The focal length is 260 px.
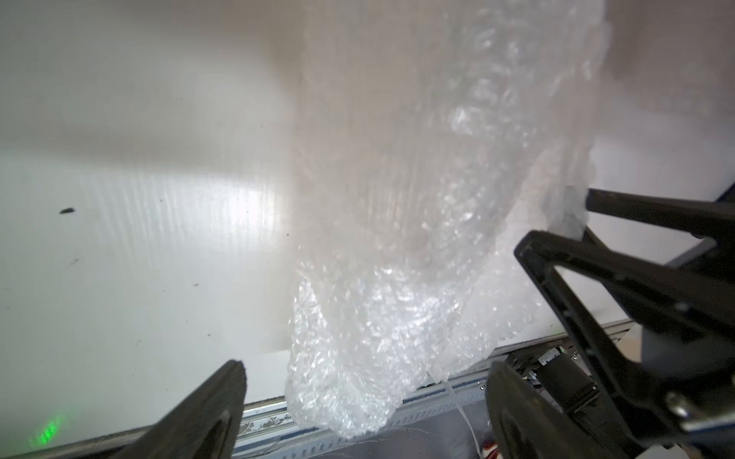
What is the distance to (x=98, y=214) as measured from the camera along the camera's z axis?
122 mm

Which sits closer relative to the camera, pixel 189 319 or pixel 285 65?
pixel 285 65

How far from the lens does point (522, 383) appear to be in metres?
0.08

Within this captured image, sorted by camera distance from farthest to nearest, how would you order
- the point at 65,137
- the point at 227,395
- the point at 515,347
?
the point at 515,347 > the point at 65,137 > the point at 227,395

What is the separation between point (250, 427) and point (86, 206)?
23.5cm

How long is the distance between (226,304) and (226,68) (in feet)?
0.44

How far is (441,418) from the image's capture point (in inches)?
16.76

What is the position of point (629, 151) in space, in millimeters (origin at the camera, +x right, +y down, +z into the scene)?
(252, -69, 245)

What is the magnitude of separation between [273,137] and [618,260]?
16.9 centimetres

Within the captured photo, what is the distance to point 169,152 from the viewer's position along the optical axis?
12.0 centimetres

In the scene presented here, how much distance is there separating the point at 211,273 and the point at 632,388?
0.22 metres

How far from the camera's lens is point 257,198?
14.5 cm

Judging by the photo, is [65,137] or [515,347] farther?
[515,347]

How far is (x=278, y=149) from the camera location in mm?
136

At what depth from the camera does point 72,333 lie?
0.15 metres

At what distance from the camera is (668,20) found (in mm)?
184

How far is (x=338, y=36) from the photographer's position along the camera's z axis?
0.12 metres

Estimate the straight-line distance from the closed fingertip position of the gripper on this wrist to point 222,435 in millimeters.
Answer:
49

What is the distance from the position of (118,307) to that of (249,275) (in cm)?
7.1

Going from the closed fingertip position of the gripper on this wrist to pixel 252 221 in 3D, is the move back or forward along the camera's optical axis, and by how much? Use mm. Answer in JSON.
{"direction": "forward", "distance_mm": 55}

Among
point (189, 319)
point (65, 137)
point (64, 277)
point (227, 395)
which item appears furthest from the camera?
point (189, 319)

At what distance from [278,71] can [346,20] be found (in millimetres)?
38

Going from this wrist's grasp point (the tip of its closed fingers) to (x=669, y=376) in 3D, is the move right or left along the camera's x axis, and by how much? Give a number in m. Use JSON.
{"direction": "right", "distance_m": 0.122}

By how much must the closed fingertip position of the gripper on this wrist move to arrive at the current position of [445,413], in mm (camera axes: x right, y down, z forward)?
(128, 233, 324)

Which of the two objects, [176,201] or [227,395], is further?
[176,201]

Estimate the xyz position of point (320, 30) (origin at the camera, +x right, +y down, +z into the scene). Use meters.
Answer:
(-0.021, -0.084, 0.117)

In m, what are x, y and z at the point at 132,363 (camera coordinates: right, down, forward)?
(-0.156, 0.085, 0.171)
